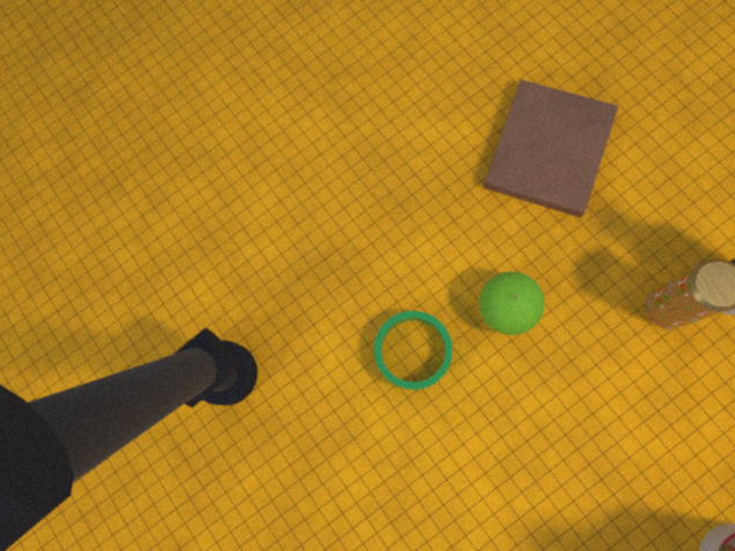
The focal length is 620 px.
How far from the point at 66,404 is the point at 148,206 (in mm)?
577

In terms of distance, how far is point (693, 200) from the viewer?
77.2cm

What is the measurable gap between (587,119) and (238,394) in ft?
1.79

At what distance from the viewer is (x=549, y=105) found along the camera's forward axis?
0.79 metres

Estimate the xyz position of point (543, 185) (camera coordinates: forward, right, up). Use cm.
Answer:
(77.1, 21.6, 11.1)

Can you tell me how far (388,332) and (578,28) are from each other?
478mm

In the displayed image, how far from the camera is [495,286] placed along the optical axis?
70.8 cm

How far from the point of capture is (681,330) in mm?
739

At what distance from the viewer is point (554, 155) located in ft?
2.56

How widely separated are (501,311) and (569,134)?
0.830 feet

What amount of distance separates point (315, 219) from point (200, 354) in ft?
0.86

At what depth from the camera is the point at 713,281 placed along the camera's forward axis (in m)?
0.62

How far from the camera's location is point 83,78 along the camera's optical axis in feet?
2.90

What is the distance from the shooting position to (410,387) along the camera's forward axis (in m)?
0.73

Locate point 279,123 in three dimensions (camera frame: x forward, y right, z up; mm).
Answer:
(843, -119, 206)

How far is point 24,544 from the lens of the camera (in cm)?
74.5

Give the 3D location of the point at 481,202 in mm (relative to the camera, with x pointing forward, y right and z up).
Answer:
(794, 144, 92)
